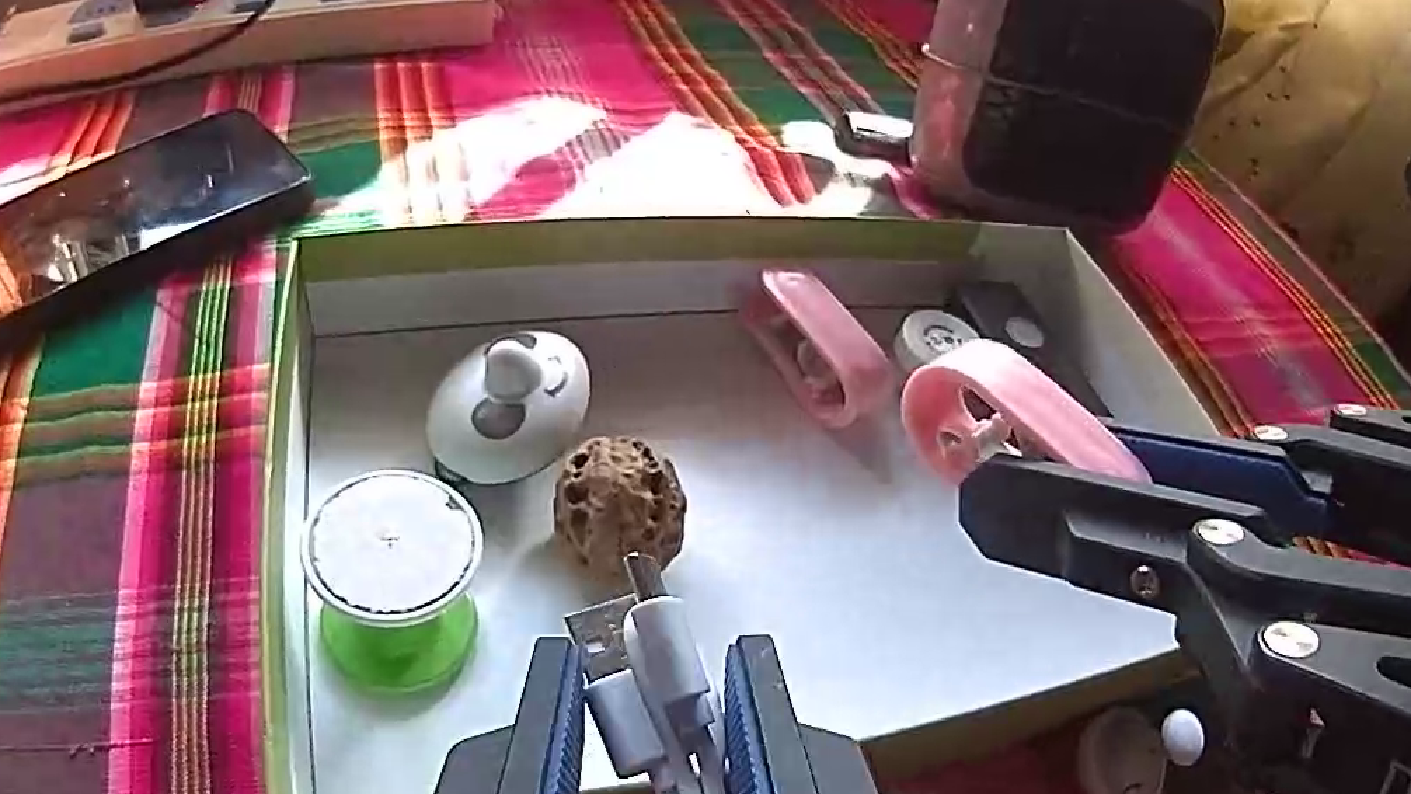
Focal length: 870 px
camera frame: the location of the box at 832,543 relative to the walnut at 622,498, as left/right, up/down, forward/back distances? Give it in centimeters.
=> right: 5.1 cm; down: 1.3 cm; forward: 3.3 cm
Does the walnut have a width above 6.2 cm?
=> nope
